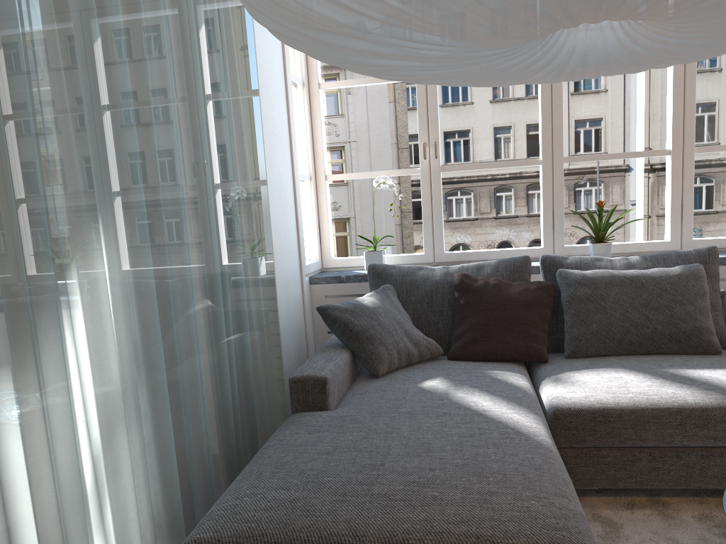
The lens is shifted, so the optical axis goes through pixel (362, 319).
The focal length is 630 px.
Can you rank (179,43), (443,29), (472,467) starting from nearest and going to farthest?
(443,29)
(472,467)
(179,43)

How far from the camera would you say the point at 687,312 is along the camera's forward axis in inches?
109

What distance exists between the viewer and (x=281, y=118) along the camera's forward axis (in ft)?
10.3

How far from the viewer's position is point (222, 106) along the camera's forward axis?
2367 mm

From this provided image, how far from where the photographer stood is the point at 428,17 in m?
1.06

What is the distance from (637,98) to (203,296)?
88.0 ft

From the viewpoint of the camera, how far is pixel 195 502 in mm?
2012

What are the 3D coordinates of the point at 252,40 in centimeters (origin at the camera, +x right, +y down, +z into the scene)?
(-48, -121, 273)

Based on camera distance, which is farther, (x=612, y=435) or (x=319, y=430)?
(x=612, y=435)

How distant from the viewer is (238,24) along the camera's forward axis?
257cm

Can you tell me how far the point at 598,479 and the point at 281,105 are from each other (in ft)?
7.37

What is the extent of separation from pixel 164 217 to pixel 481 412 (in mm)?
1214

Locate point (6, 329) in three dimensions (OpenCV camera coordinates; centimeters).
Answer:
(-69, 2, 122)

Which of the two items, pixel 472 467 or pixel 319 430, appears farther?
pixel 319 430

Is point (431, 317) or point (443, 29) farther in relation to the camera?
point (431, 317)

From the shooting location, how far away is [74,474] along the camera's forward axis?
1411 millimetres

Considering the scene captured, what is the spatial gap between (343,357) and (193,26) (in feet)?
4.48

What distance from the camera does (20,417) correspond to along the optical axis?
1.25 metres

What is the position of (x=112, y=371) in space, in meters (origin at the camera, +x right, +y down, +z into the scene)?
(-0.63, 0.13, 1.57)

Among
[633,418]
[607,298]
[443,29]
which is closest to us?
[443,29]

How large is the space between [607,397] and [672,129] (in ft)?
6.24

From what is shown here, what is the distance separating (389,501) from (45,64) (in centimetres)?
127

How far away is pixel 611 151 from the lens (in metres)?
52.0
